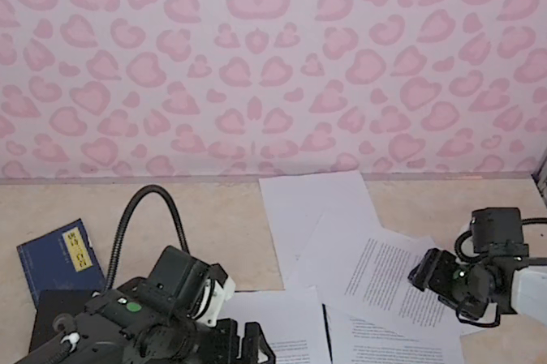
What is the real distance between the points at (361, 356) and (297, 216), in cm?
31.4
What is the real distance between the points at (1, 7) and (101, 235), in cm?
42.6
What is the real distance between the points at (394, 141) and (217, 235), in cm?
40.2
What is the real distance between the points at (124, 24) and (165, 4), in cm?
7.8
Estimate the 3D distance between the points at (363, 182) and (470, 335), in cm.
37.9
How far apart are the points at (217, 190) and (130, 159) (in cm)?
18.9
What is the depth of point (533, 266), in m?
0.715
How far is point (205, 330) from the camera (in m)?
0.750
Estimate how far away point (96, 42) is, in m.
1.035
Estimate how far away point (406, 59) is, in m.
1.062
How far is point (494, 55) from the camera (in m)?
1.061
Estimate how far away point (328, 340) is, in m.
0.993
